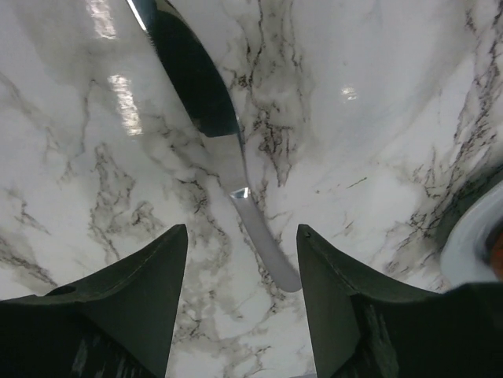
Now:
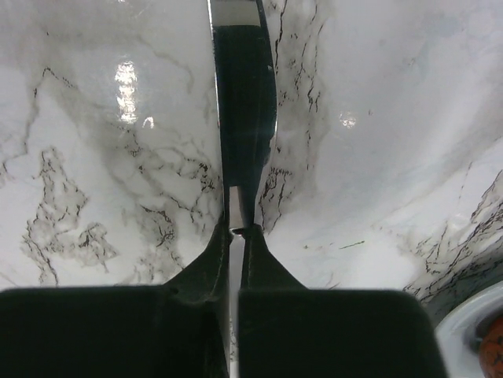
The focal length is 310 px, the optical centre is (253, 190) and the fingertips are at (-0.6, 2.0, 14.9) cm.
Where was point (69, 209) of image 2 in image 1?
[121, 193]
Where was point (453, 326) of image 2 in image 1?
[459, 240]
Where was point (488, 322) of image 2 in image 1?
[495, 234]
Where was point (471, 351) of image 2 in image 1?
[484, 263]
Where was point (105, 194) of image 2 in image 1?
[148, 175]
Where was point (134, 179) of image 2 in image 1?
[168, 157]
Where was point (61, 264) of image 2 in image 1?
[121, 244]
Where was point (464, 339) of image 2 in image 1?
[475, 252]
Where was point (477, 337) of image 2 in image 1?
[487, 250]
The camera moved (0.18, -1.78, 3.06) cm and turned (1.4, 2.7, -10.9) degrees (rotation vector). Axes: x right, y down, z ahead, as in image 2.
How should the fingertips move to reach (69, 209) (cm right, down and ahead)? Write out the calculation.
In image 1: (121, 193)
Lens distortion: small
Corrected for the turn = (121, 193) rotated by (-1.4, -2.7, 10.9) degrees = (105, 174)
Parallax in x = 105 - 69 = 36 px
Pixels from centre = 105 - 253 = -148 px
Depth = (focal length × move right - pixels from centre × move ahead) / parallax = (310 × 0.18 - (-148) × 3.06) / 36 = (55.8 - (-452.88)) / 36 = 508.68 / 36 = 14.1 cm
Right of the camera = (x - centre x) × depth / focal length = (69 - 253) × 14.1 / 310 = -8.4 cm
Down from the camera = (y - centre y) × depth / focal length = (209 - 190) × 14.1 / 310 = 0.9 cm
Offset = (right, down, depth) - fingertips = (-8.4, 0.9, 14.1) - (-0.6, 2.0, 14.9) = (-7.8, -1.1, -0.8) cm
Between the fingers? no
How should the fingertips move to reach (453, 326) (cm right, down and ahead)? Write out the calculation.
In image 1: (459, 240)
Lens distortion: small
Corrected for the turn = (459, 240) rotated by (-1.4, -2.7, 10.9) degrees = (426, 282)
Parallax in y = 282 - 326 = -44 px
Pixels from centre = 282 - 190 = 92 px
Depth = (focal length × move down - pixels from centre × move ahead) / parallax = (310 × (-1.78) - 92 × 3.06) / (-44) = (-551.8 - 281.52) / (-44) = -833.32 / (-44) = 18.9 cm
Right of the camera ≈ 12.3 cm
Down from the camera ≈ 8.4 cm
Offset = (right, down, depth) - fingertips = (12.3, 8.4, 18.9) - (-0.6, 2.0, 14.9) = (12.9, 6.4, 4.0) cm
Between the fingers? no
